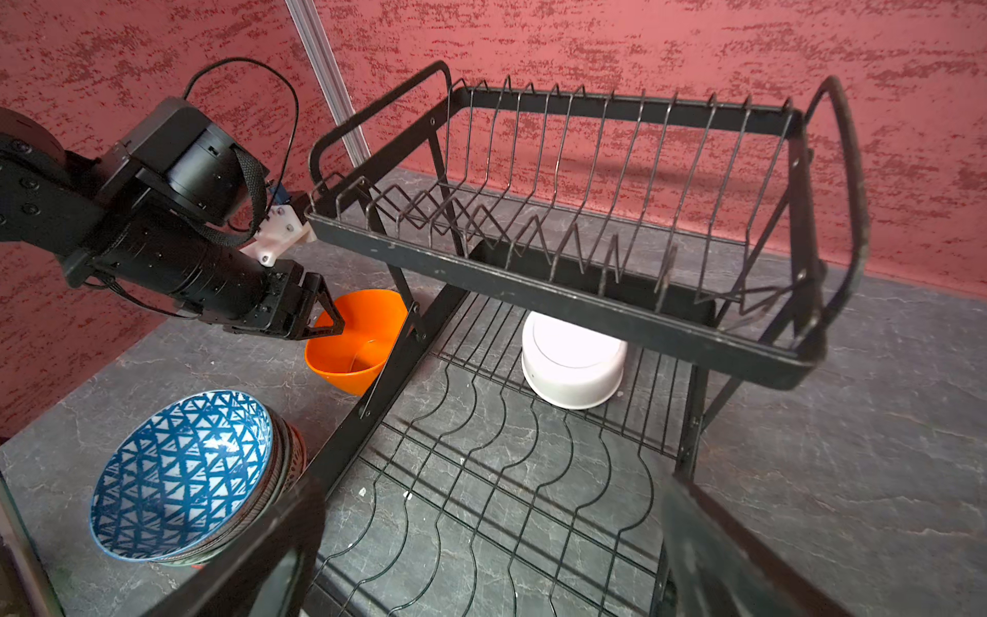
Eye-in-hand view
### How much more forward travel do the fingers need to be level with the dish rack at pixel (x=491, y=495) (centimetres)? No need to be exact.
Approx. 14 centimetres.

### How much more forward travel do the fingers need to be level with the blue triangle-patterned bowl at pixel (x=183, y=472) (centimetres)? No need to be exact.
Approx. 14 centimetres.

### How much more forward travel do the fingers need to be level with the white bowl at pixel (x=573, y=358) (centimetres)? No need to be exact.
Approx. 21 centimetres.

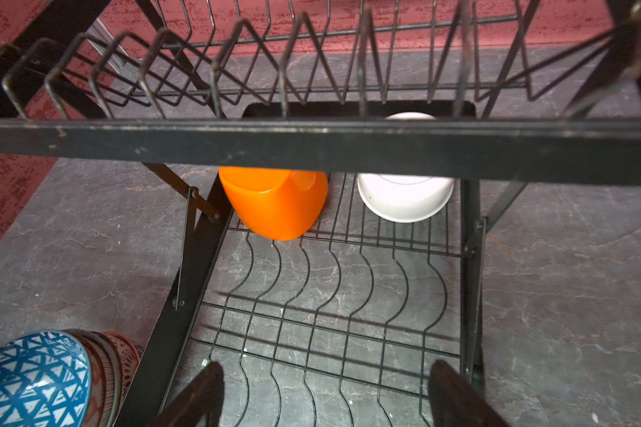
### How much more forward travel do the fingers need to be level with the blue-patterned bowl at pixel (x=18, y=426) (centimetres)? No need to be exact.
Approx. 5 centimetres.

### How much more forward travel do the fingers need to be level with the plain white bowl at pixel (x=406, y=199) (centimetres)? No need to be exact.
Approx. 18 centimetres.

